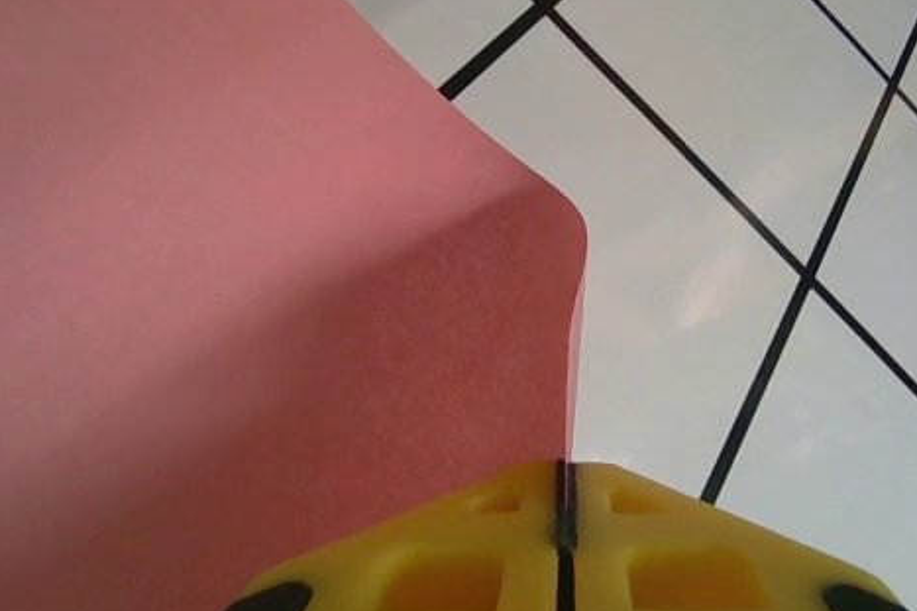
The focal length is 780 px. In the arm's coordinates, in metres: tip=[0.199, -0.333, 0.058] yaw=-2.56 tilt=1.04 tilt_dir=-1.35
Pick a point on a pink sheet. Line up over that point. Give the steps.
Pink sheet: at (252, 295)
Going straight down, the gripper lands at: (417, 531)
Offset right in the picture ≈ -0.033 m
Offset up in the picture ≈ 0.035 m
Picture right, in the arm's axes = (cos(yaw), sin(yaw)) = (cos(-2.56), sin(-2.56)) = (-0.836, -0.549)
Picture up, in the arm's axes = (-sin(yaw), cos(yaw)) = (0.549, -0.836)
Move = offset right × picture right + offset up × picture up = -0.033 × (-0.836, -0.549) + 0.035 × (0.549, -0.836) = (0.047, -0.011) m
Goal = tip + move = (0.199, -0.333) + (0.047, -0.011) = (0.246, -0.344) m
Length of the move = √(0.047² + (-0.011)²) = 0.048 m
Lined up already (within 0.02 m)? 0.048 ≥ 0.02, so no
